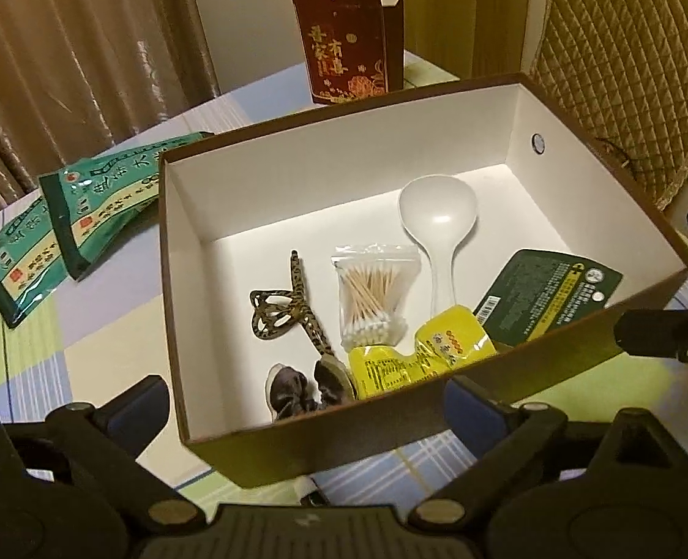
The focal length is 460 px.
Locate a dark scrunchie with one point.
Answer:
(297,391)

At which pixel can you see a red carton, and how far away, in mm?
(350, 43), 469 mm

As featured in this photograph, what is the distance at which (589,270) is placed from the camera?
30.4 centimetres

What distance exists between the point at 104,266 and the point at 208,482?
0.25 m

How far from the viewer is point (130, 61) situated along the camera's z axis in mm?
1174

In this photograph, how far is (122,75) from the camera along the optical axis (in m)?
1.19

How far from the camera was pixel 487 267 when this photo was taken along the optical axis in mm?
395

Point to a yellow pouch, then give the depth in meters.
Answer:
(414, 361), 0.338 meters

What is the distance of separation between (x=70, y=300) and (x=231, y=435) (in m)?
0.30

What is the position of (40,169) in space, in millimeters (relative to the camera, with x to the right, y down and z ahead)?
(-961, -351, 1189)

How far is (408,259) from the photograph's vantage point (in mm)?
386

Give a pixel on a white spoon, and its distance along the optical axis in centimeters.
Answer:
(439, 230), 40.6 centimeters

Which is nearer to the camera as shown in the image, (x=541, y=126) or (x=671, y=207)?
(x=541, y=126)

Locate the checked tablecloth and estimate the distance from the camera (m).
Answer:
(29, 345), 0.368 m

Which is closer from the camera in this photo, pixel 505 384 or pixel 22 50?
pixel 505 384

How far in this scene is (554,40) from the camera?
0.79m

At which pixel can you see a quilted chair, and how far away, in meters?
[634, 65], 0.670 meters

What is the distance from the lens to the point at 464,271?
0.40 meters

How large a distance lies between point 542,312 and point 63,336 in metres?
0.41

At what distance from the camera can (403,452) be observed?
1.010 feet

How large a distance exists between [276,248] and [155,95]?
1.19 metres

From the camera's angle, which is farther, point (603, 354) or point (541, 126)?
point (541, 126)

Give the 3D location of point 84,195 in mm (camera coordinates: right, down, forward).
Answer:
(-286, -93, 440)
